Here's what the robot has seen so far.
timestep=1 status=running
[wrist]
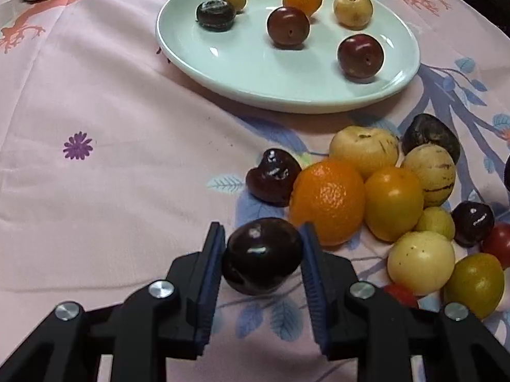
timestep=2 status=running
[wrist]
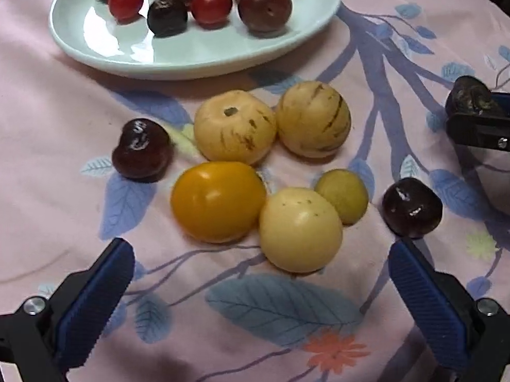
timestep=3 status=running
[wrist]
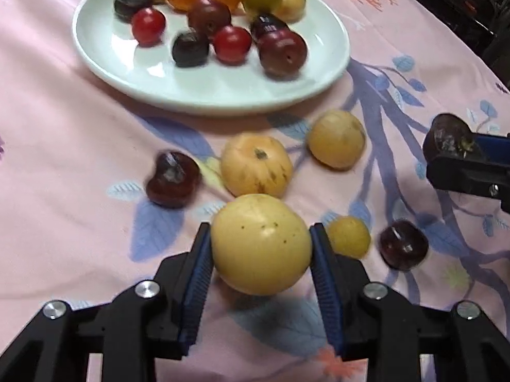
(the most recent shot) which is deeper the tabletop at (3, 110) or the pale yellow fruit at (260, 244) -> the tabletop
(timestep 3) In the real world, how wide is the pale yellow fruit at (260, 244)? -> approx. 0.033 m
